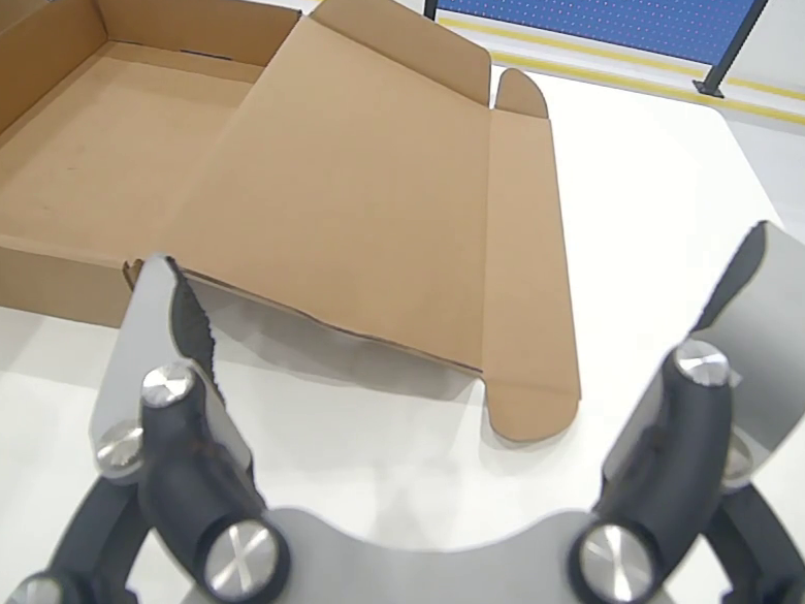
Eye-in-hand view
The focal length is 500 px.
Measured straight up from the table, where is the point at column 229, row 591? 0.21m
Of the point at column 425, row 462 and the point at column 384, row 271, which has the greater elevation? The point at column 384, row 271
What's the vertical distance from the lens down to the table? 0.28m
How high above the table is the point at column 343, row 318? 0.04m
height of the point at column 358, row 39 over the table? 0.05m
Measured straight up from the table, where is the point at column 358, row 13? 0.07m
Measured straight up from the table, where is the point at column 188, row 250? 0.06m
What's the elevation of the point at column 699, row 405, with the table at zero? 0.22m
